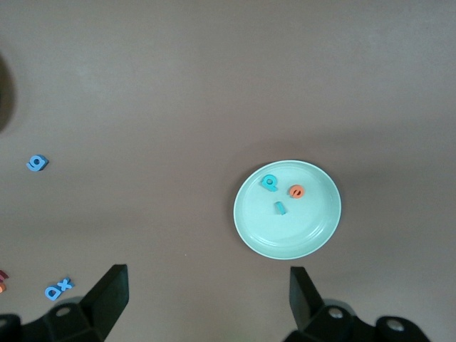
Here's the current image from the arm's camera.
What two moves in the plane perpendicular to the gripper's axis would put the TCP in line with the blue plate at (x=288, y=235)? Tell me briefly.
It's 13.1 centimeters to the right and 10.8 centimeters down.

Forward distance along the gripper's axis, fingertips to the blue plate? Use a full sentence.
To be level with the blue plate, the gripper must still advance 36.8 centimeters.

